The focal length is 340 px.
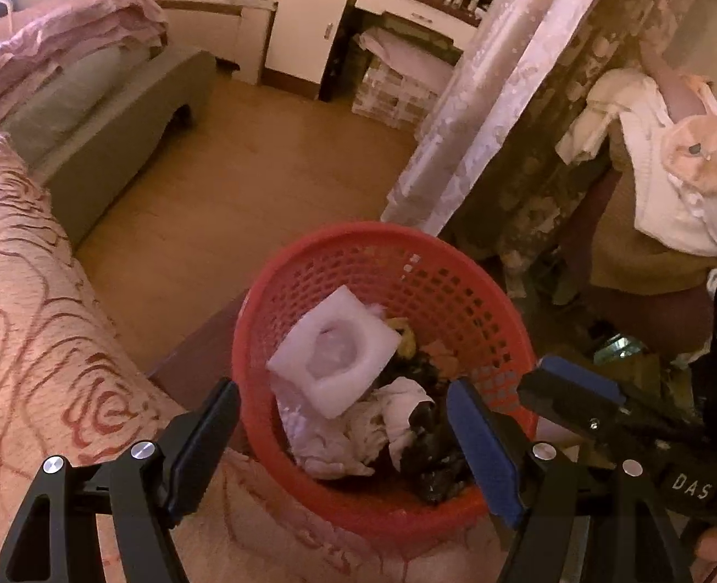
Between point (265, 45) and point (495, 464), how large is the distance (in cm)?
162.2

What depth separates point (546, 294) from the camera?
1.05 metres

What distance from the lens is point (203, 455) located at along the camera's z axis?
0.248ft

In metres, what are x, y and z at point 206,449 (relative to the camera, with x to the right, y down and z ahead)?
(-0.041, 0.043, 0.078)

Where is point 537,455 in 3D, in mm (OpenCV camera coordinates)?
(45, 41, 69)

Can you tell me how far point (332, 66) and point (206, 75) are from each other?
1.927ft

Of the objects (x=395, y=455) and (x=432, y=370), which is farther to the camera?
(x=432, y=370)

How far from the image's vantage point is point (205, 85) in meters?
0.95

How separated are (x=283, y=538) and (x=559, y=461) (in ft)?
0.30

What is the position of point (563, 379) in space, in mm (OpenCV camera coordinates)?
(88, 37, 123)

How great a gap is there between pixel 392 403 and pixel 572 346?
115.9 centimetres

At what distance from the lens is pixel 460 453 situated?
0.20 meters

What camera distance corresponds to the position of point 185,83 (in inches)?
33.12

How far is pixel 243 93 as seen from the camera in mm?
1243

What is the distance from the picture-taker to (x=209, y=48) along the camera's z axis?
1167 millimetres

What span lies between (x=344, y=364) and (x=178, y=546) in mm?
166

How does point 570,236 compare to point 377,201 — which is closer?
point 570,236

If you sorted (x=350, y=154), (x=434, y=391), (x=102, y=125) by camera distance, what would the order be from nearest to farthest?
(x=434, y=391), (x=102, y=125), (x=350, y=154)

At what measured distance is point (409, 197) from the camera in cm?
83.7

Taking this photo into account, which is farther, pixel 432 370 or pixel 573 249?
pixel 573 249

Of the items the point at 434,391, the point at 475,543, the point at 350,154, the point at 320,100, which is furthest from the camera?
the point at 320,100

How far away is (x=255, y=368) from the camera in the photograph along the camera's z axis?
184mm

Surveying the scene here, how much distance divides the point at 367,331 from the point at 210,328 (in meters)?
0.21
